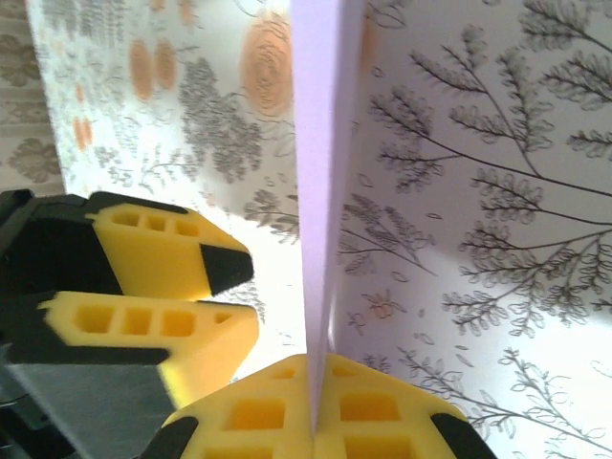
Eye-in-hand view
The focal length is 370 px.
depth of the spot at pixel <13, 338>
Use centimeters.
9.4 cm.
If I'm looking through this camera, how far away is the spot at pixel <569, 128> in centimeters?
8.8 cm.
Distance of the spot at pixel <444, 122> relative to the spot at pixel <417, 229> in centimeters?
3.5 cm.
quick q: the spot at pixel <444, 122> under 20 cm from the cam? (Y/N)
Y.
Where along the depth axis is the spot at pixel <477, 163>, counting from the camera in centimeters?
10.6 cm.
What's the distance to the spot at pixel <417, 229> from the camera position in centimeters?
12.5 cm.
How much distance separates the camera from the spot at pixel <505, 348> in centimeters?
11.2 cm.
